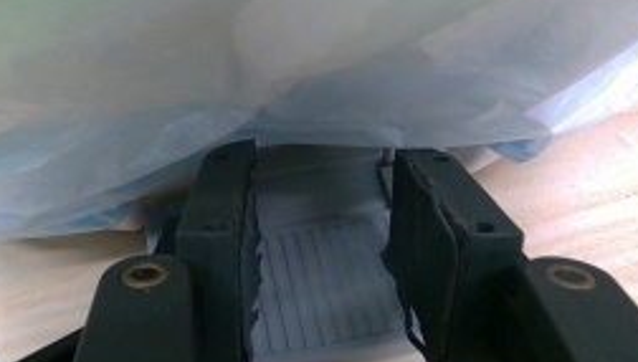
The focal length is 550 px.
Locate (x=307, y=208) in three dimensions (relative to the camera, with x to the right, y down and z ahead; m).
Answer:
(-0.003, 0.006, 0.113)

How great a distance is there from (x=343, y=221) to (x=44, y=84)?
0.061 meters

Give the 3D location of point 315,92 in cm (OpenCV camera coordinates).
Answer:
(-0.1, -1.4, 8.8)

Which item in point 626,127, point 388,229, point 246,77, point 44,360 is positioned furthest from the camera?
point 626,127

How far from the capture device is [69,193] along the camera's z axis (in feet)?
0.302

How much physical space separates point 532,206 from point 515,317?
7.4 cm

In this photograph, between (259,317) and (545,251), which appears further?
(545,251)

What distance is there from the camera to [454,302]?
77 mm

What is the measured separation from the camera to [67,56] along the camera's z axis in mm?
70

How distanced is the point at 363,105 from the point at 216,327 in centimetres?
4.4

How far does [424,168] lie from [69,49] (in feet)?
0.191

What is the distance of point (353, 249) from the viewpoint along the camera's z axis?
10.7 cm

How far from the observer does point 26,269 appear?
118 millimetres

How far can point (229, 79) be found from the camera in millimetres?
83

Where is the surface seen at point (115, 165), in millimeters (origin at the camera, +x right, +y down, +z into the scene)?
(-34, -3, 90)

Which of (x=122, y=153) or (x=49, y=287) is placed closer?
(x=122, y=153)

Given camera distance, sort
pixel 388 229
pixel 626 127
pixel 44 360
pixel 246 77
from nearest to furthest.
pixel 44 360 → pixel 246 77 → pixel 388 229 → pixel 626 127

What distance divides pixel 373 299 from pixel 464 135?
1.37 inches

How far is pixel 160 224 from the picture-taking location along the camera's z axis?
103mm

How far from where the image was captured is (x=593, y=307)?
6.1 centimetres

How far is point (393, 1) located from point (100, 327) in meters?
0.053

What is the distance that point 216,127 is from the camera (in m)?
0.091
